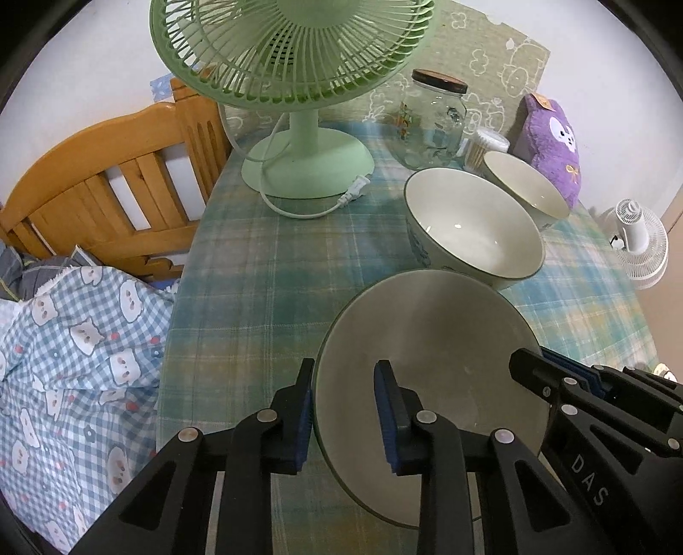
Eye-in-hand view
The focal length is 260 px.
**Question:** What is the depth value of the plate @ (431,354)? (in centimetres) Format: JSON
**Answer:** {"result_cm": 15.0}

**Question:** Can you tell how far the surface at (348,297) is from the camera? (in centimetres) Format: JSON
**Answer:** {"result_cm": 21.0}

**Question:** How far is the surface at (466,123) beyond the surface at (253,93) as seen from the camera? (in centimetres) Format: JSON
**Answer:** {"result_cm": 22.9}

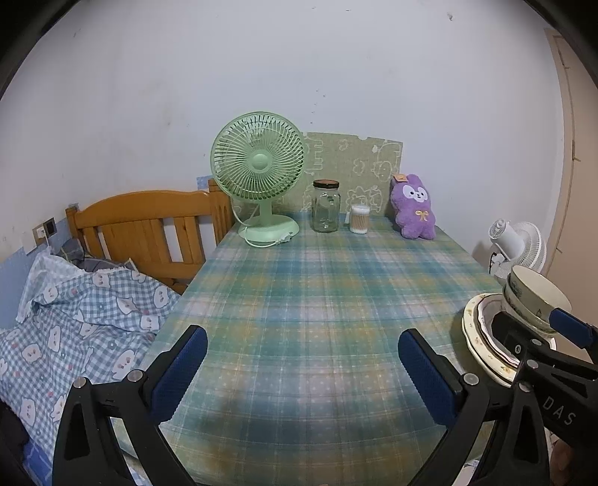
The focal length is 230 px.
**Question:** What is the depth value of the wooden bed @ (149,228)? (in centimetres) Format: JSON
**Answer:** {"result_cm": 74.9}

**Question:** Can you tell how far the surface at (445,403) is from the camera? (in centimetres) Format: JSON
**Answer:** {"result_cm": 5.9}

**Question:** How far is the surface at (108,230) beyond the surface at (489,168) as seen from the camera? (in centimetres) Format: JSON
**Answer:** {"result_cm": 12.0}

